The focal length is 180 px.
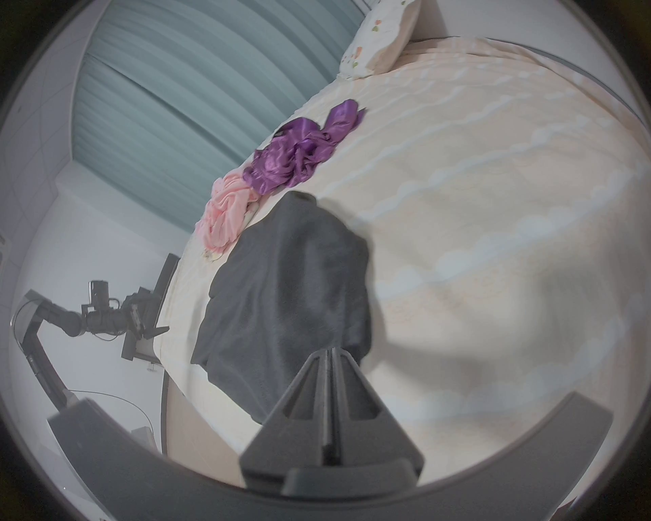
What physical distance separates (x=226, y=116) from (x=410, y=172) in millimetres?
1743

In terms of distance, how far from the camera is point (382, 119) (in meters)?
0.22

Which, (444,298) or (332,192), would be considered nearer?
(444,298)

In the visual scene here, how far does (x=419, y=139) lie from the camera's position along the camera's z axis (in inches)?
6.20

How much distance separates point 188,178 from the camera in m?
1.58

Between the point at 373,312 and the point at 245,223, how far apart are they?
357mm

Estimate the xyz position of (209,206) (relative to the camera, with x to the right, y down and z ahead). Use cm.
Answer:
(-27.7, -13.2, 36.7)

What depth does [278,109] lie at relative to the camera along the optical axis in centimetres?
111.1

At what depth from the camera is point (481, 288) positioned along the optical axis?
79mm

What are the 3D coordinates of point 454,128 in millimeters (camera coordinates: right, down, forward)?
(138, -141, 133)

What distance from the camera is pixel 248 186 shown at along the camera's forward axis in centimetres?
34.8

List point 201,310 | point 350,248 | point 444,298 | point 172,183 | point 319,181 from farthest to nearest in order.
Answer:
point 172,183 > point 201,310 > point 319,181 > point 350,248 > point 444,298

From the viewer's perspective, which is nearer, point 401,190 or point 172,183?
point 401,190

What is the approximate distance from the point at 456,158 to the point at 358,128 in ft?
0.66

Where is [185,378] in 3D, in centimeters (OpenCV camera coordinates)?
(-32.3, 27.2, 29.3)

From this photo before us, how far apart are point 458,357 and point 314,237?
0.12m

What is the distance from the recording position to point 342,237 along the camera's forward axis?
0.439 ft

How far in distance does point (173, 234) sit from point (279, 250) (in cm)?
312.0

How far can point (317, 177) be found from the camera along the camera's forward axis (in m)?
0.26

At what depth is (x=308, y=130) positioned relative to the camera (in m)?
0.29

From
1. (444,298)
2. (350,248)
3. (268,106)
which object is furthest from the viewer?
(268,106)

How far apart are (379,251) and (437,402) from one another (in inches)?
4.28

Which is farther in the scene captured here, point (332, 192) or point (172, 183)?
point (172, 183)
